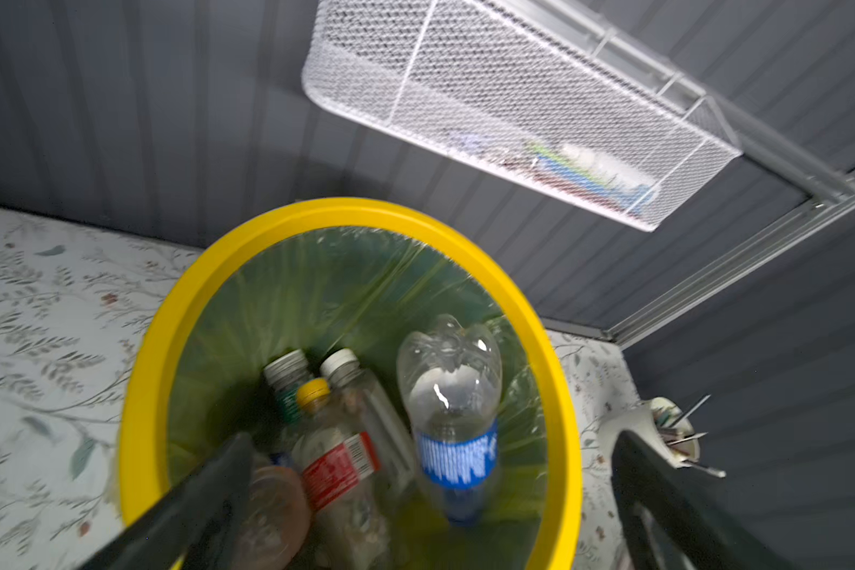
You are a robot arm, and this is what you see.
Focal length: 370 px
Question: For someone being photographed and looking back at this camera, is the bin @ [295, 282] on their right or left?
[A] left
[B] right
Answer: B

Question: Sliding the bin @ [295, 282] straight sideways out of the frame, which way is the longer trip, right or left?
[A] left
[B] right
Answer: B

